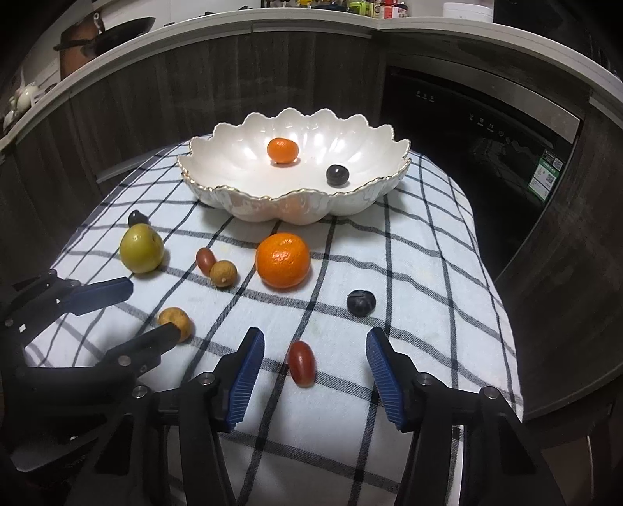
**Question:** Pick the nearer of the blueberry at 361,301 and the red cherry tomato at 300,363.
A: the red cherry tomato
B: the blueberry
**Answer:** A: the red cherry tomato

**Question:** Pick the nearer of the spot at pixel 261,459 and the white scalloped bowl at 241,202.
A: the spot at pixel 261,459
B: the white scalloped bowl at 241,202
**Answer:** A: the spot at pixel 261,459

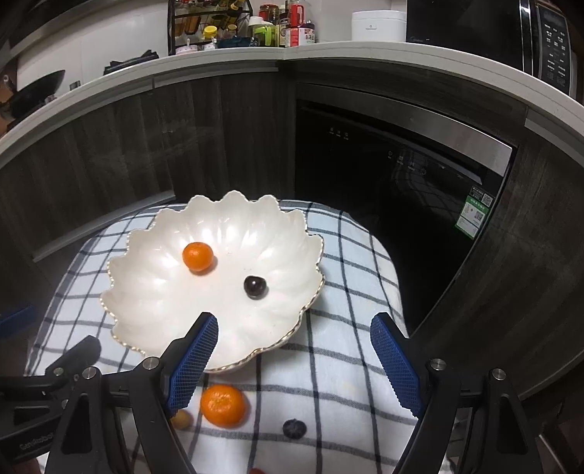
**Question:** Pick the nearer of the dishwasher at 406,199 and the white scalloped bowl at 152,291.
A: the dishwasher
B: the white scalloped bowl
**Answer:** B: the white scalloped bowl

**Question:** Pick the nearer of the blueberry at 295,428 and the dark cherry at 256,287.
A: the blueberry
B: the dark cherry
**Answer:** A: the blueberry

